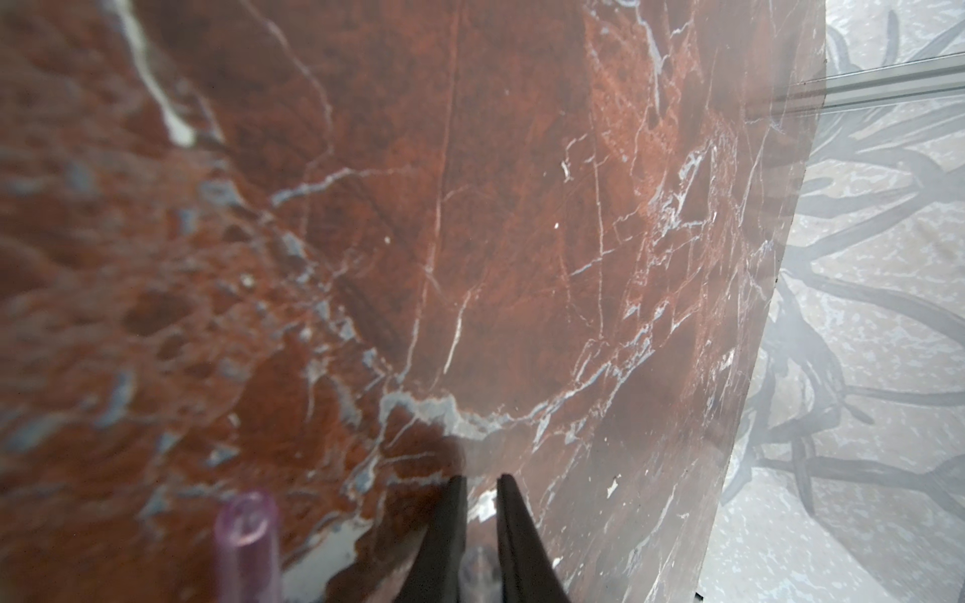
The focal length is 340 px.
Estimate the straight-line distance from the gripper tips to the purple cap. About 5.6 cm.
